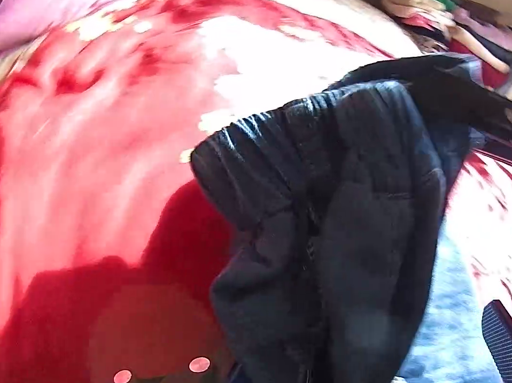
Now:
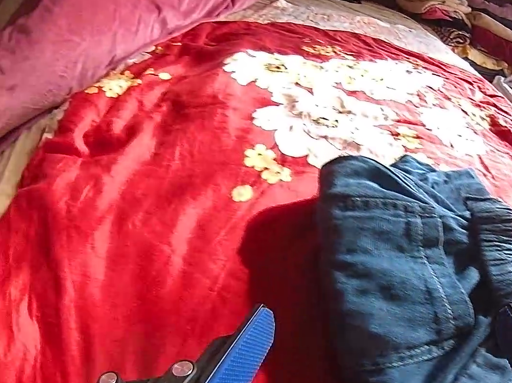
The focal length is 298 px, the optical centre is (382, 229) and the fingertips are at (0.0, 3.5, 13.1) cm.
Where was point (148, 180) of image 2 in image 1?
[104, 128]
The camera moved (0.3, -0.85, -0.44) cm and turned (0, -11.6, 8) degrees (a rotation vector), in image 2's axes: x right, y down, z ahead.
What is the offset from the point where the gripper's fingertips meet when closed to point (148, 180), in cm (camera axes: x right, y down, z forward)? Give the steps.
In image 1: (104, 128)
Lens distortion: too large to triangulate
Estimated depth ≈ 17.8 cm
Right of the camera ≈ -18.4 cm
Down from the camera ≈ -3.8 cm
From the fingertips = (right, down, depth) − fingertips = (-18.4, -3.8, 17.8) − (0.0, 3.5, 13.1) = (-18.4, -7.3, 4.7) cm
Between the fingers? no
